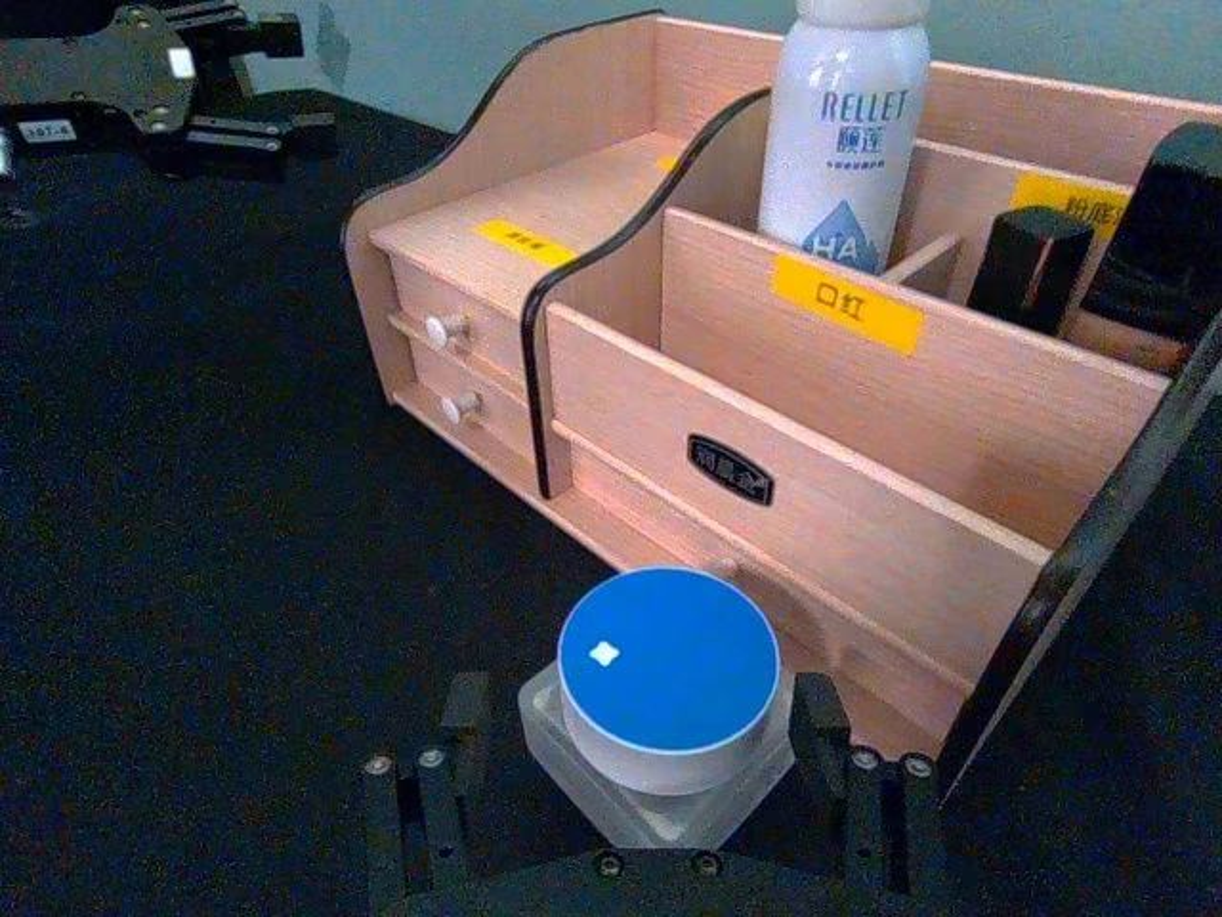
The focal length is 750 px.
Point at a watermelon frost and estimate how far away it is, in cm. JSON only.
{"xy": [669, 661], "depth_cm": 18.1}
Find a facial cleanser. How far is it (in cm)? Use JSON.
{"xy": [846, 134], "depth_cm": 21.3}
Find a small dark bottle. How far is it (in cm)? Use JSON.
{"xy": [1032, 266], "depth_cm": 20.3}
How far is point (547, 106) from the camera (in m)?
0.340
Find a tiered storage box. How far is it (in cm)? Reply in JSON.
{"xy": [821, 461], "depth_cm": 18.6}
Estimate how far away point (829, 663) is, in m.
0.231
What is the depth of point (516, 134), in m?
0.335
